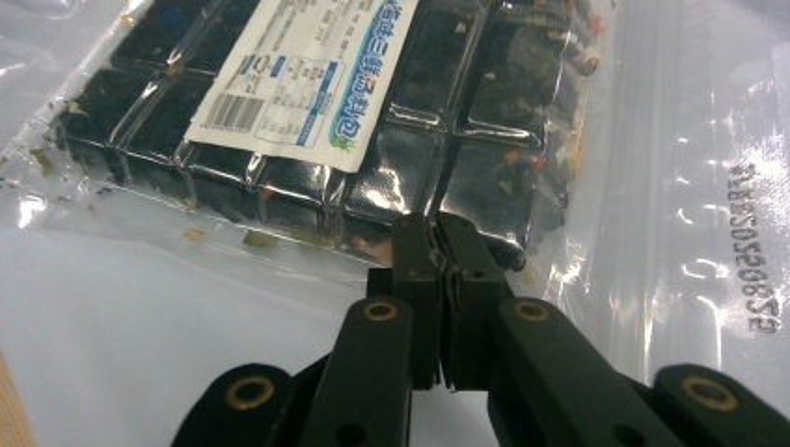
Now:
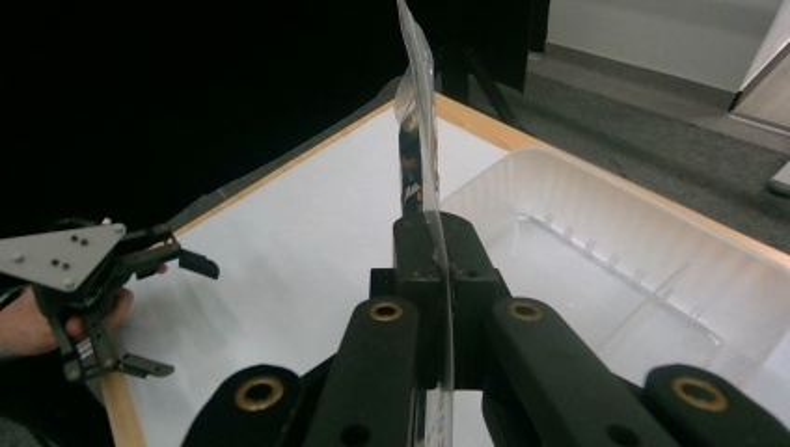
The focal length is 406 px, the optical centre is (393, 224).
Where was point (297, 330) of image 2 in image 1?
out of view
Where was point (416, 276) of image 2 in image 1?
on the gripper
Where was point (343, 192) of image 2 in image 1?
out of view
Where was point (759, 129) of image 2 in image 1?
out of view
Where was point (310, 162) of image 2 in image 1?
out of view
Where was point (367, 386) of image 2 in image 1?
on the gripper
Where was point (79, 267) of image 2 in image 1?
out of view
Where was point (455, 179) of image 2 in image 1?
out of view
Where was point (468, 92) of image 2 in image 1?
out of view
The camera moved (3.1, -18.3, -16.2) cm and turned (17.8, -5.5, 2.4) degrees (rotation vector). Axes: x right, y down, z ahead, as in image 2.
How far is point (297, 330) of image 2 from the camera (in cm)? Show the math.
Same point in image 1: out of view, so can't triangulate
Depth ≈ 40.9 cm
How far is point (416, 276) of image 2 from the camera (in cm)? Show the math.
Same point in image 1: it moves with the camera, so can't triangulate
Depth ≈ 8.1 cm
